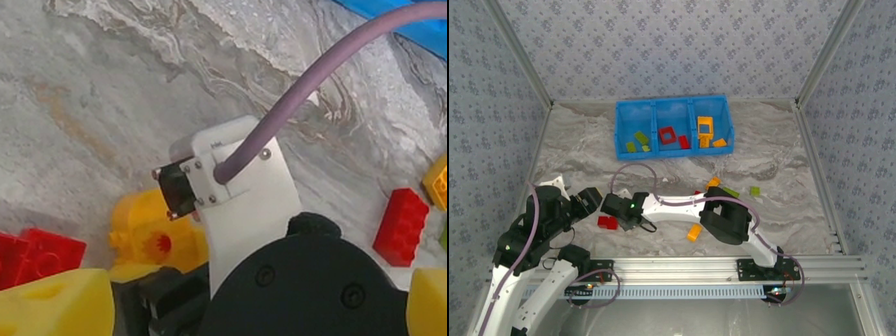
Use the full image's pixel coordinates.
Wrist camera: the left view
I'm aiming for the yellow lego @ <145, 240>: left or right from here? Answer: left
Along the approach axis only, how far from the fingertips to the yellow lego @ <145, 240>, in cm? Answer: roughly 16.1 centimetres
